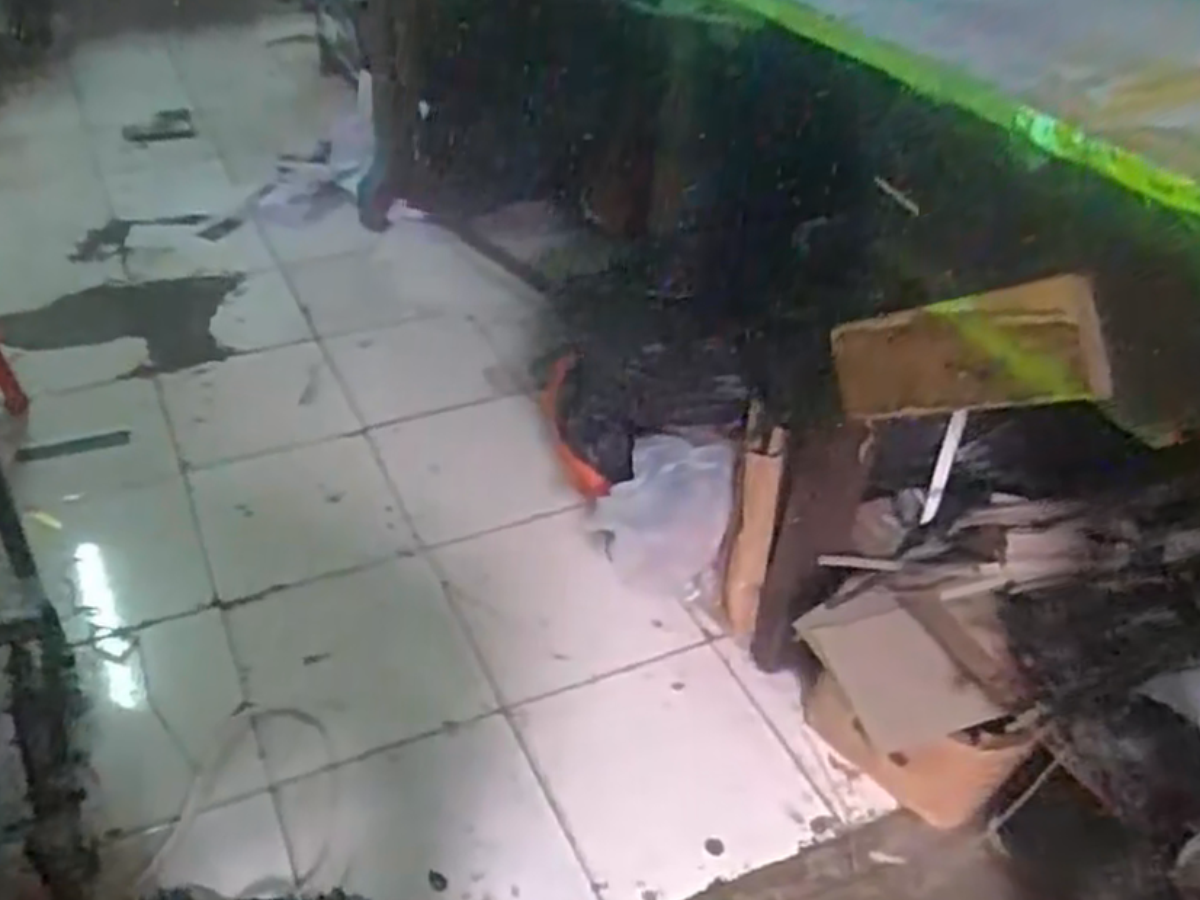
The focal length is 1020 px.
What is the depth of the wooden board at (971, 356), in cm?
84.4
